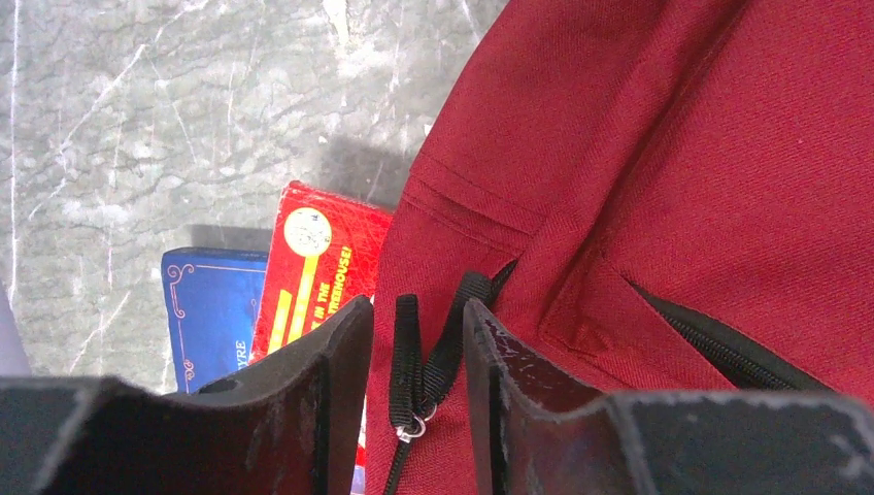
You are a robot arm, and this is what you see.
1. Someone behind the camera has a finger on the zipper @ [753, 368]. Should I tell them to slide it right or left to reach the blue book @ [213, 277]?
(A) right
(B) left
(B) left
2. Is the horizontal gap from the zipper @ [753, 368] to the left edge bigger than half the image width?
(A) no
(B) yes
(B) yes
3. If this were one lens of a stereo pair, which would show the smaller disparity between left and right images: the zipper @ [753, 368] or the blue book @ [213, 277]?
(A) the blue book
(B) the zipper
(A) the blue book
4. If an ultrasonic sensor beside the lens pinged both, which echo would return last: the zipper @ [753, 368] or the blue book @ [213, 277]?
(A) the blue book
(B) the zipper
(A) the blue book
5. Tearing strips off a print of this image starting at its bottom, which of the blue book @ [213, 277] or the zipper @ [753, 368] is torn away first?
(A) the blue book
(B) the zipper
(B) the zipper
